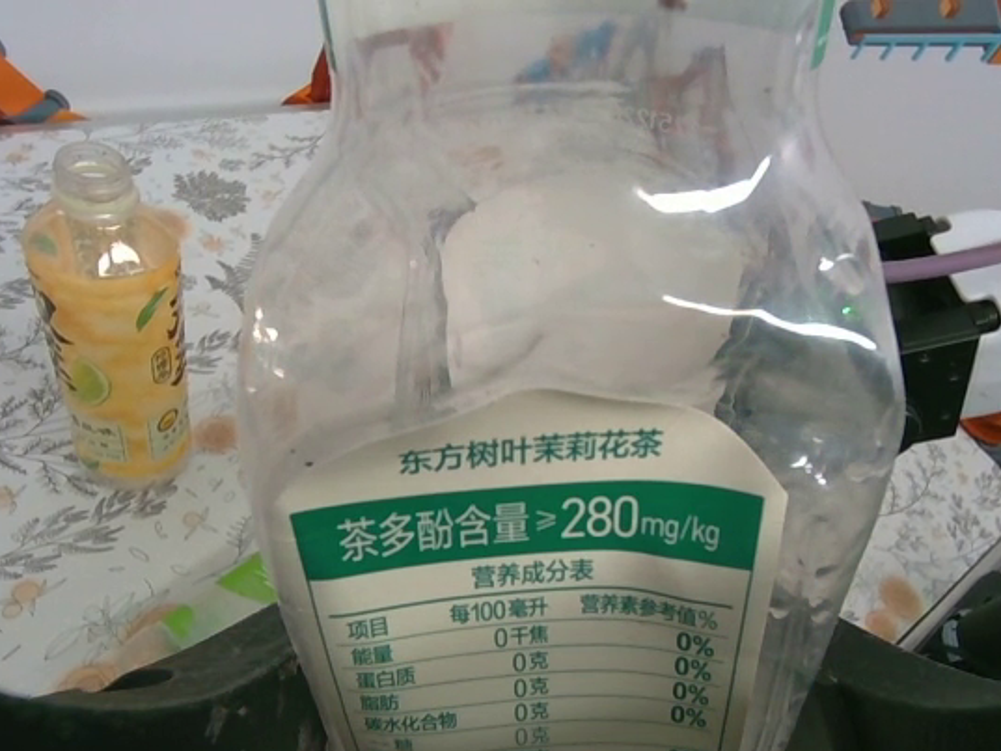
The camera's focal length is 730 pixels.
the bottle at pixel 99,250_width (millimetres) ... 61
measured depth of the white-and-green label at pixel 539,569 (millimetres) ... 70
